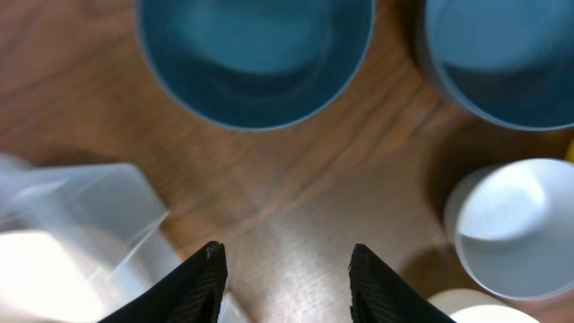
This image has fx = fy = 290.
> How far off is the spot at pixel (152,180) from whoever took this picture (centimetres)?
28.3 cm.
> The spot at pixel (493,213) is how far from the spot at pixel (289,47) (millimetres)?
Roughly 248 mm in a straight line.
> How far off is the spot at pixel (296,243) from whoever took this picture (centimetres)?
Looks like 28.7 cm.
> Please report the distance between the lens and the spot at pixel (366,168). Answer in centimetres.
Roughly 27.4 cm from the viewpoint.
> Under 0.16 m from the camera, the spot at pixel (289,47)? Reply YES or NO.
NO
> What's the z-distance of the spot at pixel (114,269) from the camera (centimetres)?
Roughly 18.0 cm from the viewpoint.
